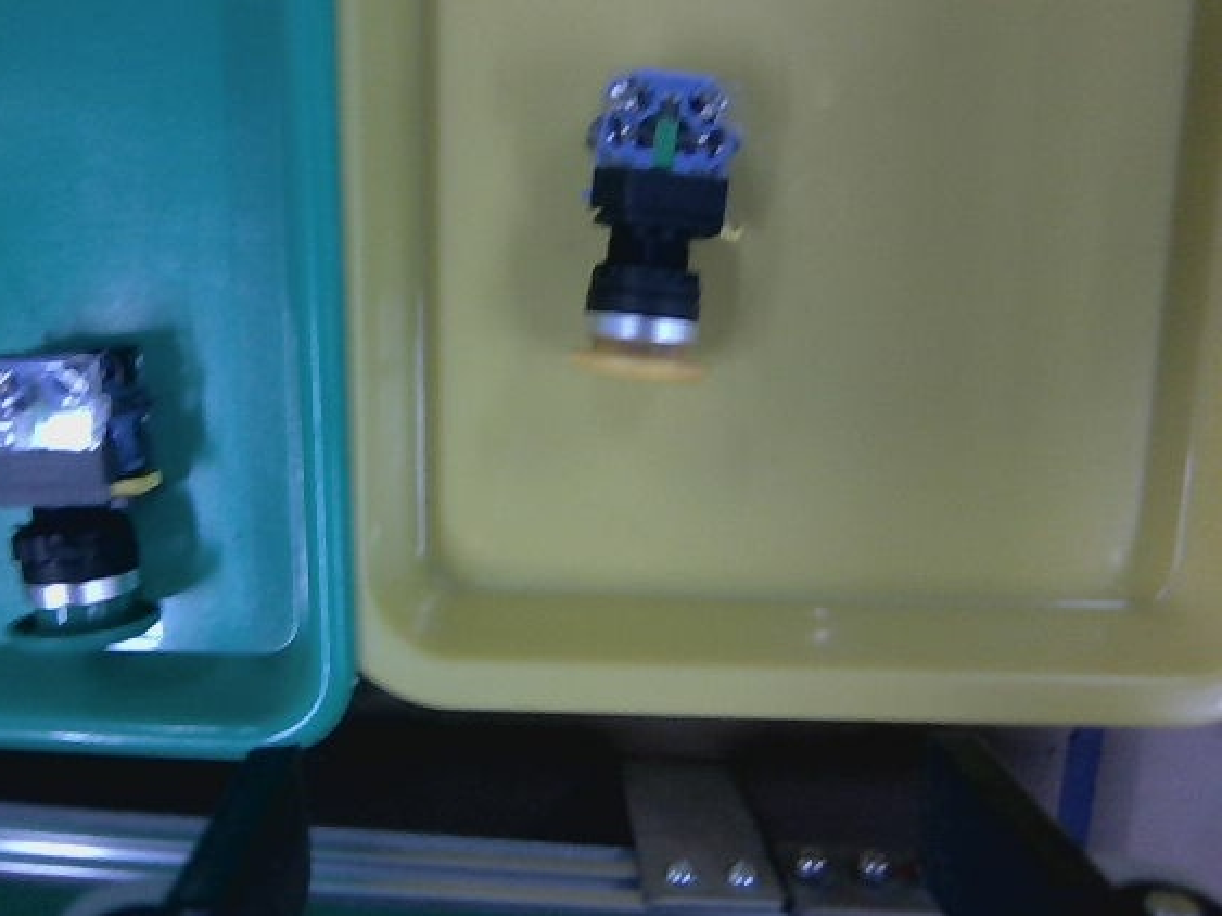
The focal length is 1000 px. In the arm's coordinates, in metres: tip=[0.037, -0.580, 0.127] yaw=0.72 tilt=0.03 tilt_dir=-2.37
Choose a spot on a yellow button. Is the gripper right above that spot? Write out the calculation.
Yellow button: at (656, 226)
Spot straight below the gripper: (589, 562)
Gap right in the image ≈ 0.015 m
Gap up in the image ≈ 0.092 m
Image right, in the arm's axes = (cos(yaw), sin(yaw)) = (cos(0.72), sin(0.72)) = (0.752, 0.659)
Image up, in the arm's axes = (-sin(yaw), cos(yaw)) = (-0.659, 0.752)
Move = gap right × image right + gap up × image up = 0.015 × (0.752, 0.659) + 0.092 × (-0.659, 0.752) = (-0.049, 0.079) m
Target = tip + move = (0.037, -0.580) + (-0.049, 0.079) = (-0.012, -0.501) m
Length of the move = √((-0.049)² + 0.079²) = 0.093 m
Lined up (within 0.02 m)? 0.093 ≥ 0.02, so no
